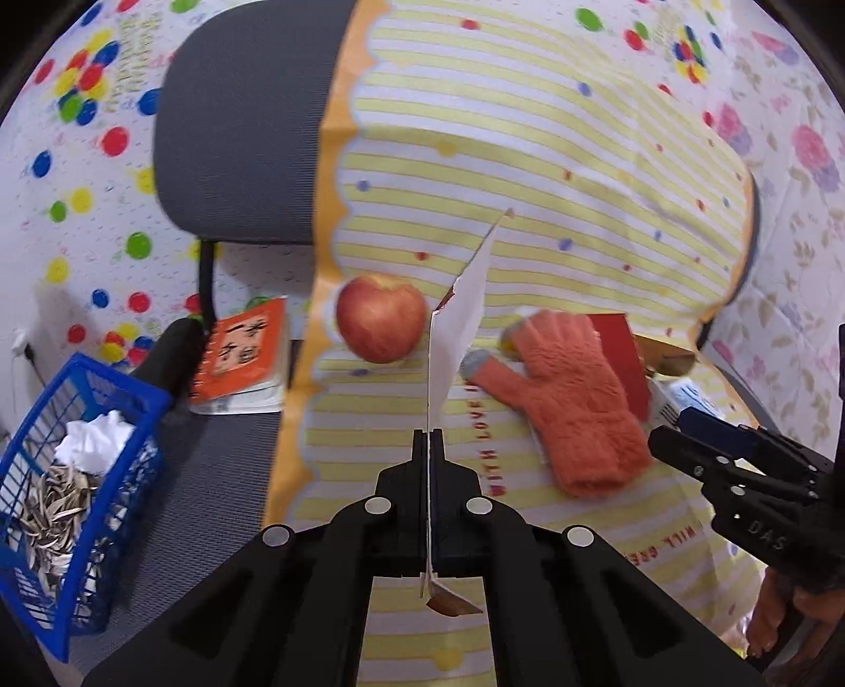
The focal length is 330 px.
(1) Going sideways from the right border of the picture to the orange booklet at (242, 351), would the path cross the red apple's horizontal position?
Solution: Yes.
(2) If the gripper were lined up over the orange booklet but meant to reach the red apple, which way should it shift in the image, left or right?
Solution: Right.
